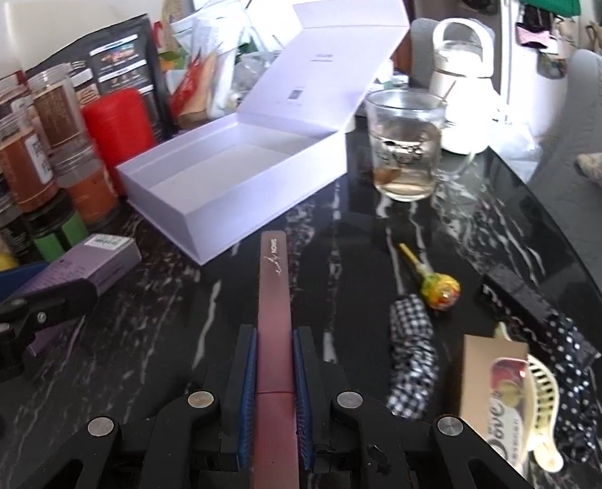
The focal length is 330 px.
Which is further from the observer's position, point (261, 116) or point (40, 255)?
point (261, 116)

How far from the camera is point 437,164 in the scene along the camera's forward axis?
0.332 metres

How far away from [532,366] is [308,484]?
156 mm

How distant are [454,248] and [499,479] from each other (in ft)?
0.877

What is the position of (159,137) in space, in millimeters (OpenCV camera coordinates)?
(-251, -195, 530)

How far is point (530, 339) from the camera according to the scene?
199mm

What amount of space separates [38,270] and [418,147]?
0.336 m

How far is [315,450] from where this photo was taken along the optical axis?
0.201ft

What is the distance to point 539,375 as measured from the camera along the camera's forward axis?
0.517 ft

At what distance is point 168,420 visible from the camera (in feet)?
0.211

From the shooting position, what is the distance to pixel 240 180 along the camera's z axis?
1.415 ft

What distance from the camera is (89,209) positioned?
368 millimetres

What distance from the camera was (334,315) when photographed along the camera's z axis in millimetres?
247

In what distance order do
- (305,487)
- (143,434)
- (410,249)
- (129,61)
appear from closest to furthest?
(143,434) → (305,487) → (410,249) → (129,61)

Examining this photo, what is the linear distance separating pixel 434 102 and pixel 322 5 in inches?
12.17

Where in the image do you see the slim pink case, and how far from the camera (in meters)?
(277, 343), 0.117 meters

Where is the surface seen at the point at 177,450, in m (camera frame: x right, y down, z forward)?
(-0.025, 0.043, 0.055)

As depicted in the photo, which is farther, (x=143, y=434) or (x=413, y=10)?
(x=413, y=10)
